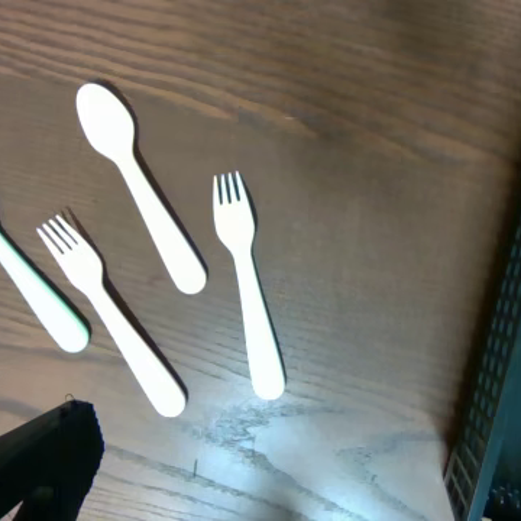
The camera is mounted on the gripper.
To line the gripper up with the white spoon near (107, 122), it should move 14 cm to the left and 2 cm up.
In camera coordinates, the white plastic fork near (74, 253) has a depth of 33 cm.
To bring the tool in line with the white plastic fork near (74, 253), nudge it left.
Looking down the gripper's axis, the fingertips are behind the white spoon near (107, 122) by 26 cm.
